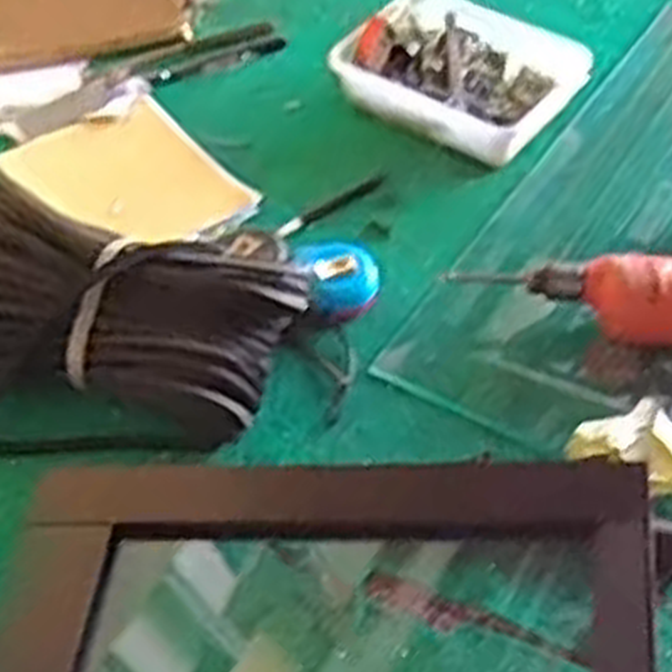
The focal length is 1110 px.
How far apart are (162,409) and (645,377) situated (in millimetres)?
402

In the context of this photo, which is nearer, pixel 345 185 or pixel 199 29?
pixel 345 185

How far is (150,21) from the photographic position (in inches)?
50.00

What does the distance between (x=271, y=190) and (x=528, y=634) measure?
1.748 ft

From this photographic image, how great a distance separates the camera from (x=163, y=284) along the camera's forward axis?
89.9cm

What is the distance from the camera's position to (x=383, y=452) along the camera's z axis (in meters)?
0.885

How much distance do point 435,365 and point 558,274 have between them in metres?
0.128

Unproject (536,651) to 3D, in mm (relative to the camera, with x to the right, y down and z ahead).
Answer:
(142, 223, 760)

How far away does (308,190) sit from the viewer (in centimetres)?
112.6

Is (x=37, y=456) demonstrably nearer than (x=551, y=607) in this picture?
No

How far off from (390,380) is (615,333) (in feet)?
0.633

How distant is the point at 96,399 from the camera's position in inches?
35.61

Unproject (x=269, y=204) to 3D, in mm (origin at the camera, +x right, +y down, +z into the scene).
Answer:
(-60, -120, 1099)

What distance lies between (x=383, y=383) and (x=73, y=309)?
25.2 centimetres

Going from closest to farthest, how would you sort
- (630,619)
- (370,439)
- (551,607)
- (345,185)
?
(630,619), (551,607), (370,439), (345,185)

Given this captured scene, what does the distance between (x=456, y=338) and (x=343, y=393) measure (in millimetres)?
125

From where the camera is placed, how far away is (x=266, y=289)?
901 millimetres

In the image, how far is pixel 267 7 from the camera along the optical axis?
1310mm

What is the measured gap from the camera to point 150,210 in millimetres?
1066

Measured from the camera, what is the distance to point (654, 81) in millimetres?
1224

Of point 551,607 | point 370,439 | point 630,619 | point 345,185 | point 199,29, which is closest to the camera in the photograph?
point 630,619

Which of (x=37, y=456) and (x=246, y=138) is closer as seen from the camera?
(x=37, y=456)

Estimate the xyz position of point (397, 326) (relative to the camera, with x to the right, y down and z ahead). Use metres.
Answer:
(0.055, -0.006, 0.988)
